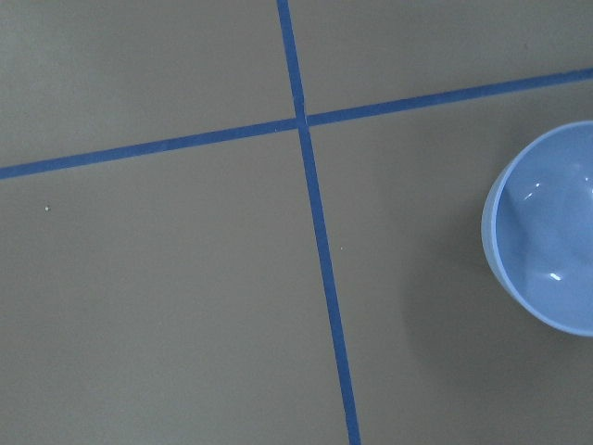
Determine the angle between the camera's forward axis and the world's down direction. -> 1°
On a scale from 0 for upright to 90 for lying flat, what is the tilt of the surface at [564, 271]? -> 74°
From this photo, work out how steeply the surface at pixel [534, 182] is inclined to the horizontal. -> 21°
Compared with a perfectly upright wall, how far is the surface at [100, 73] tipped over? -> 90°
